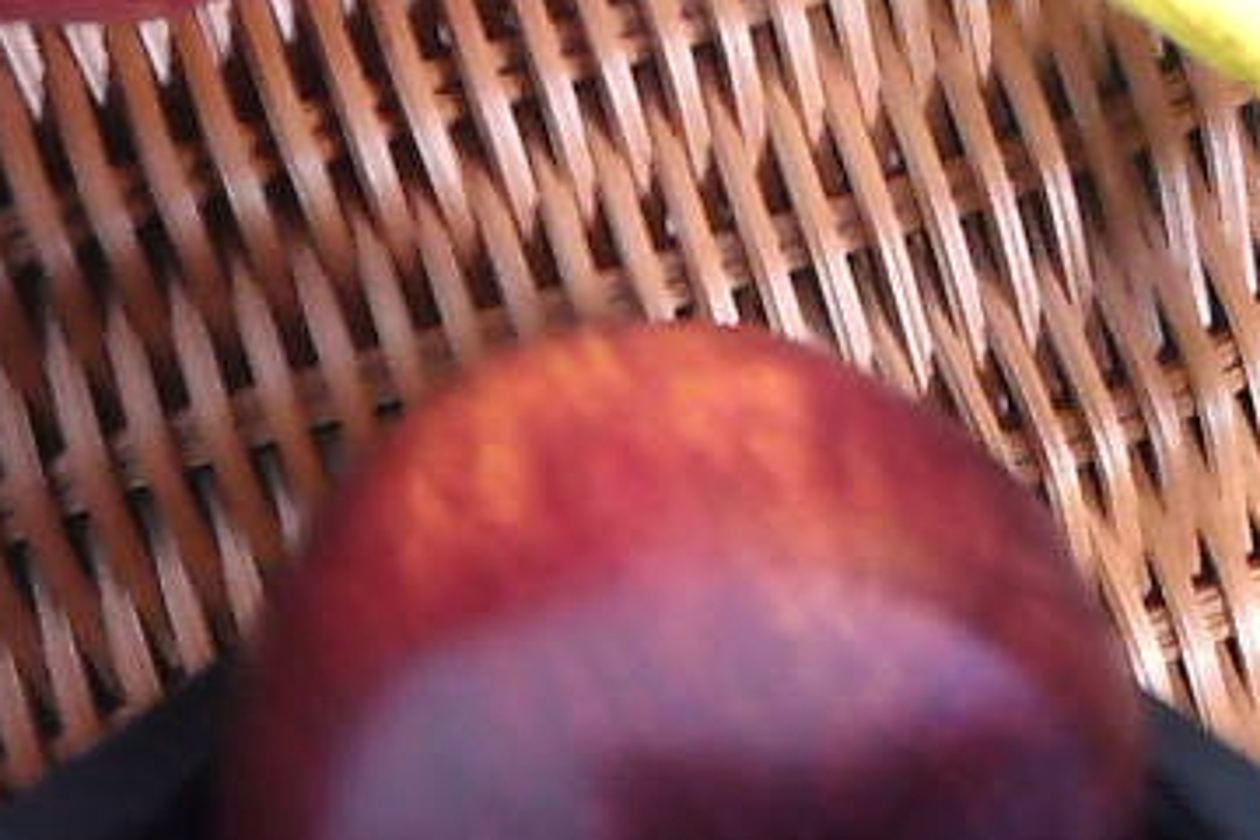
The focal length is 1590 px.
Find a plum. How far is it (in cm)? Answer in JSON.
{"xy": [684, 743], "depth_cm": 7.8}
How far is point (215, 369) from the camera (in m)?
0.133
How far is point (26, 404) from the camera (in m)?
0.131
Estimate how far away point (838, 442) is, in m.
0.088
